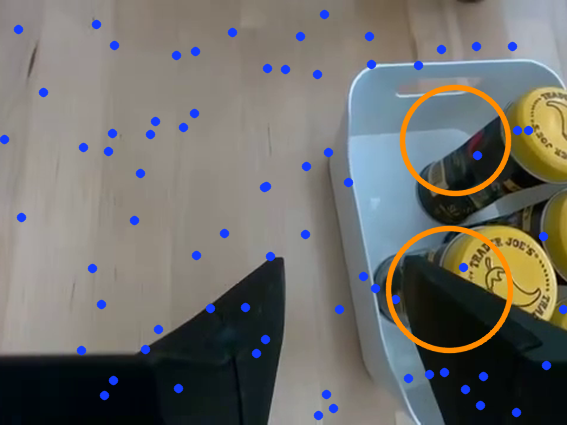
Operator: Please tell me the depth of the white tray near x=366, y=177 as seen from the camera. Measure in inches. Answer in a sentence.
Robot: It's 10.9 inches away.
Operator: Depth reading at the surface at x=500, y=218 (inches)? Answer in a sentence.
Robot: I'd estimate 8.3 inches.
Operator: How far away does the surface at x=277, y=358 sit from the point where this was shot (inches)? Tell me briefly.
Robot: Roughly 3.7 inches from the viewpoint.
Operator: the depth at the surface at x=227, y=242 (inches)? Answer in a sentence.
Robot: The depth is 10.2 inches.
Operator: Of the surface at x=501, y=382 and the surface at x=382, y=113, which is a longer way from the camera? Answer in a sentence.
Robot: I think the surface at x=382, y=113.
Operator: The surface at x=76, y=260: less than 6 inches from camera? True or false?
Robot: false
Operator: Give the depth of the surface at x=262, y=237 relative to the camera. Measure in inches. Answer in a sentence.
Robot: It's about 10.4 inches away.
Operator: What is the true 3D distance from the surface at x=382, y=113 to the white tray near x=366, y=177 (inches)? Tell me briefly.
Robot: Roughly 1.9 inches in a straight line.
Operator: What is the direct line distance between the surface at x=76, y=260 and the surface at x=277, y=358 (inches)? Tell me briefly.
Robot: About 7.9 inches, straight-line.
